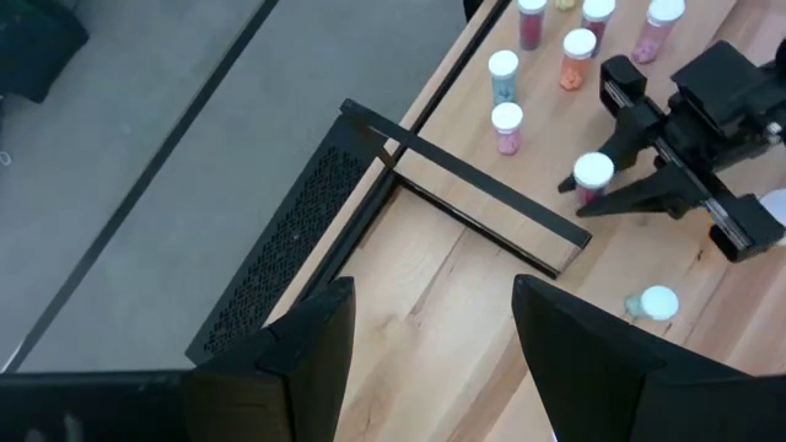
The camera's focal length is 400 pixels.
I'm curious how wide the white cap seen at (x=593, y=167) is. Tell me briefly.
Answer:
Around 2.7 centimetres across.
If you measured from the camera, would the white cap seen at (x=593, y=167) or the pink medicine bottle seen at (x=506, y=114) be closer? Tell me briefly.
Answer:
The white cap, I think.
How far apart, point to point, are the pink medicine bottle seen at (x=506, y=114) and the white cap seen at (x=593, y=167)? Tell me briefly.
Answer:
Roughly 9.1 centimetres.
